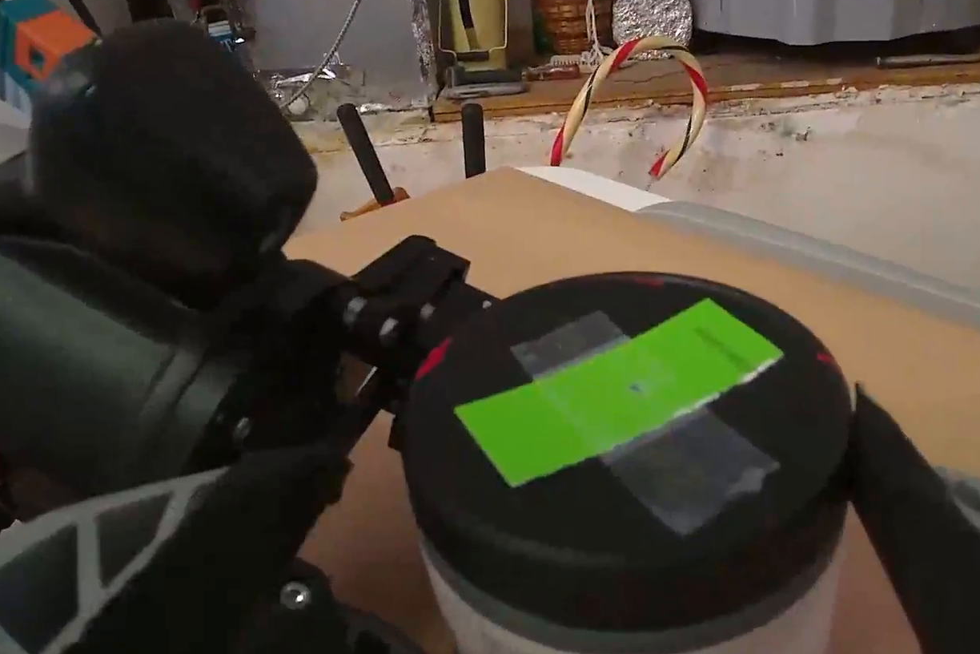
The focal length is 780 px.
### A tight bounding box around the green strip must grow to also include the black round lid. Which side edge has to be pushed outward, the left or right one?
right

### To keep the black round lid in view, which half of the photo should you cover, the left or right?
left

